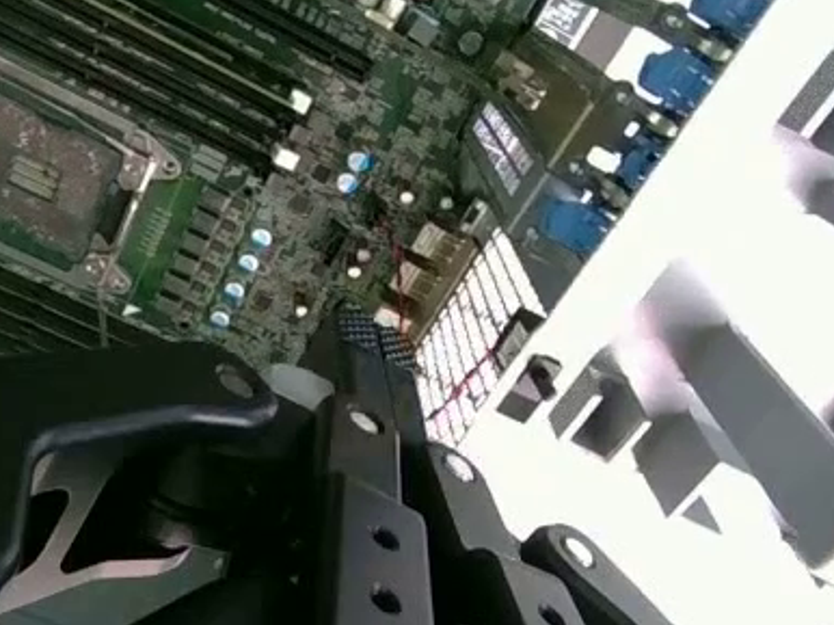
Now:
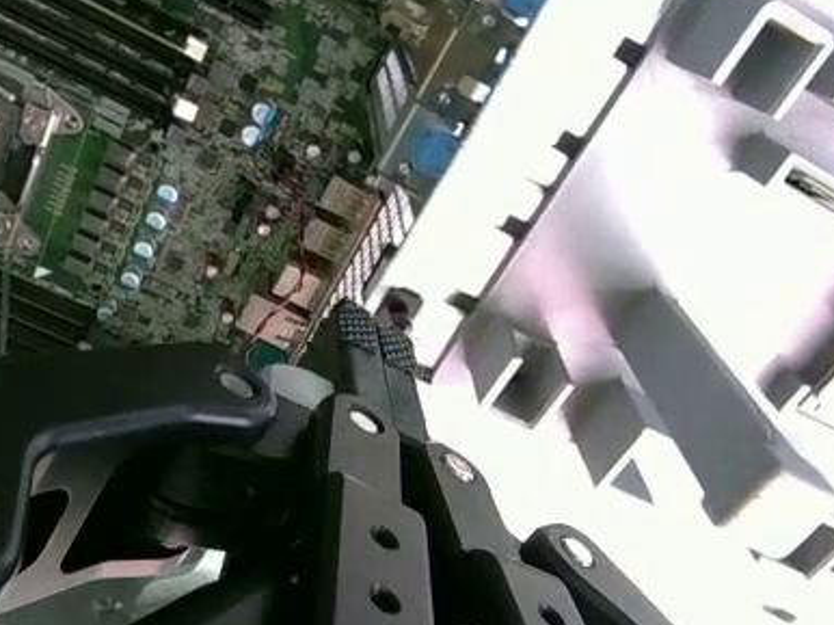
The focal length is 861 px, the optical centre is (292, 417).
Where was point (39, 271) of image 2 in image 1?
[129, 309]
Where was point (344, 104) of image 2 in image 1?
[436, 152]
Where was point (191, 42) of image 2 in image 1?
[296, 95]
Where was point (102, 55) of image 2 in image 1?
[204, 105]
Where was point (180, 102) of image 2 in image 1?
[281, 152]
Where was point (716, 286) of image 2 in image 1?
[786, 323]
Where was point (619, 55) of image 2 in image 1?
hidden
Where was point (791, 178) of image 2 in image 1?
out of view
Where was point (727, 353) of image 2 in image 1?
[793, 387]
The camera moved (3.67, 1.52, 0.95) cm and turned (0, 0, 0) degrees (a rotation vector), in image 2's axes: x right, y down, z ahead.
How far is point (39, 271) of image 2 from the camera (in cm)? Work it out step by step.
Match in image 1: (129, 309)
Lens distortion: small
With the camera's turn undone = (129, 309) rotated by (0, 0, 0) degrees = (129, 309)
Parallax in x = 129 − 39 = 90 px
Pixels from centre = 129 − 292 = -163 px
Depth = (focal length × move right − pixels from centre × move ahead) / parallax = (861 × 3.67 − (-163) × 0.95) / 90 = (3159.87 − (-154.85)) / 90 = 3314.72 / 90 = 36.8 cm
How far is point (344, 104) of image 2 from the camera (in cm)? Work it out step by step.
Match in image 1: (436, 152)
Lens distortion: small
With the camera's turn undone = (436, 152) rotated by (0, 0, 0) degrees = (436, 152)
Parallax in x = 436 − 344 = 92 px
Pixels from centre = 436 − 292 = 144 px
Depth = (focal length × move right − pixels from centre × move ahead) / parallax = (861 × 3.67 − 144 × 0.95) / 92 = (3159.87 − 136.8) / 92 = 3023.07 / 92 = 32.9 cm
